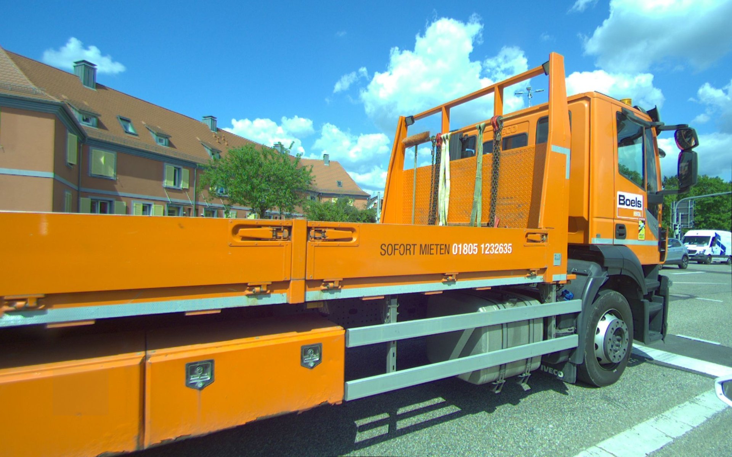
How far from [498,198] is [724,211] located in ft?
269

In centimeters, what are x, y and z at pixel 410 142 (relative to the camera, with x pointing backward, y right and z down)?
(-514, 57, -117)

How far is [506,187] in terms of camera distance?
3.71 meters

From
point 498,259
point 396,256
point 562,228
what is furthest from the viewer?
point 562,228

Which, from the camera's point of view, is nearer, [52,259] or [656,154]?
[52,259]

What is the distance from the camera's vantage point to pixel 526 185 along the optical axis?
3.51 meters

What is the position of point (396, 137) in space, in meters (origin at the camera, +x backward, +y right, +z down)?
(-5.18, 0.38, -1.24)

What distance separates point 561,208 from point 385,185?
7.41ft

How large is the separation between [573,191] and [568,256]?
3.19ft

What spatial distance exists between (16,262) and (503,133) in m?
3.71

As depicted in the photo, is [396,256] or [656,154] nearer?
[396,256]

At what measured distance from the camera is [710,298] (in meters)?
8.70

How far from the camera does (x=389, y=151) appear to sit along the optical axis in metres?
5.10

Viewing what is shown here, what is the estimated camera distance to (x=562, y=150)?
3228 mm

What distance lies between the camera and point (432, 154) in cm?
457

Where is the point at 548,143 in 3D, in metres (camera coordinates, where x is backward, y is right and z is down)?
(-3.14, 1.50, -0.70)

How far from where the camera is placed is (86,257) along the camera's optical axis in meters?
1.46

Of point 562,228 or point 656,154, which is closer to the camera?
point 562,228

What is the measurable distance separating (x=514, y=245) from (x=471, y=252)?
460mm

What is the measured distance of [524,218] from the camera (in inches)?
140

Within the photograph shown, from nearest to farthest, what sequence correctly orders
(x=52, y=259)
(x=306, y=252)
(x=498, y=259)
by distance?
(x=52, y=259) → (x=306, y=252) → (x=498, y=259)

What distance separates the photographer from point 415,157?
497 cm

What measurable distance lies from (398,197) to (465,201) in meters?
1.26
